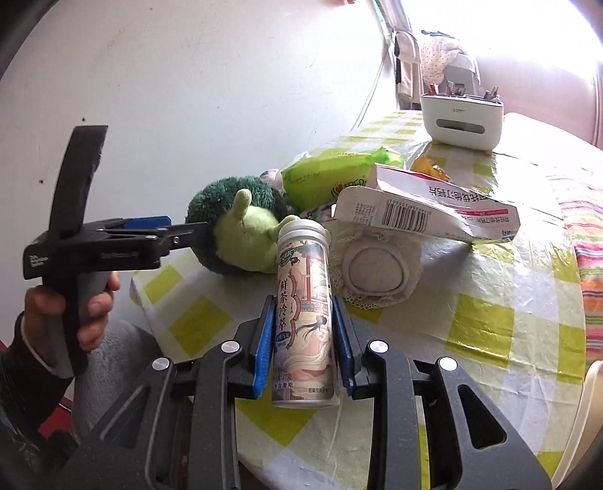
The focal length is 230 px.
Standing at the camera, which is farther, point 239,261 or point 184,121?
point 184,121

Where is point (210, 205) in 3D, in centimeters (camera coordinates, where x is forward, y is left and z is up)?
(21.1, 9.0, 4.0)

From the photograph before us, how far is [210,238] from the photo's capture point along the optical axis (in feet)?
0.696

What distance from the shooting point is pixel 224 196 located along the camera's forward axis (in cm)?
21.2

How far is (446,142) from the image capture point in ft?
1.417

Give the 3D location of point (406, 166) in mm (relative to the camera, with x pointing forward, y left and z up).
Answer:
(374, -188, 146)

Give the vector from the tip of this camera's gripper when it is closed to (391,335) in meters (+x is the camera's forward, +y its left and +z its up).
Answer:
(0.026, -0.065, -0.029)

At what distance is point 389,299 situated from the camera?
0.591ft

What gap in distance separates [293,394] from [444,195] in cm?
17.9

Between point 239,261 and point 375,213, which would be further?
point 239,261

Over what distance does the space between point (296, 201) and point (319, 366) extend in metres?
0.204

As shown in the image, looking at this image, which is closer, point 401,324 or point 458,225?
point 458,225

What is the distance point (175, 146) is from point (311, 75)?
1.978 feet

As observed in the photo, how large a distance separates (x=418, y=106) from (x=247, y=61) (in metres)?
1.683

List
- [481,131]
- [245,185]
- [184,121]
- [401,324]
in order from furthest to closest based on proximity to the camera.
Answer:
[184,121] > [481,131] > [245,185] > [401,324]

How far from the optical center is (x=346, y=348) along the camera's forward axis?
0.263ft

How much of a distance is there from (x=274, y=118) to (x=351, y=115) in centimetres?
48.6

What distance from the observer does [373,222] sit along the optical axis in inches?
5.34

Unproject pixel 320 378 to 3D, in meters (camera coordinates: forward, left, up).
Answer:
(0.082, -0.007, -0.053)

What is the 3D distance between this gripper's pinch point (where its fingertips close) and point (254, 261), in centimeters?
10.5

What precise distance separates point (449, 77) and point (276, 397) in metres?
2.236

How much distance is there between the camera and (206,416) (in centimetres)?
4.5

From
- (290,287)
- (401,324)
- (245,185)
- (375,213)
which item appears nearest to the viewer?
(290,287)

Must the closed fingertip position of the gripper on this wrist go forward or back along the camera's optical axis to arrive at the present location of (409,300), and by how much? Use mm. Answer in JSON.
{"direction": "forward", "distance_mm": 45}

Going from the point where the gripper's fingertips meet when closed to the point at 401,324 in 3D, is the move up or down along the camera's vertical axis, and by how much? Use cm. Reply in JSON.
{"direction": "down", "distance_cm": 2.3}

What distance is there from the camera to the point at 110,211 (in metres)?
0.411

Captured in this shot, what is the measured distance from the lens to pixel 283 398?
0.255 feet
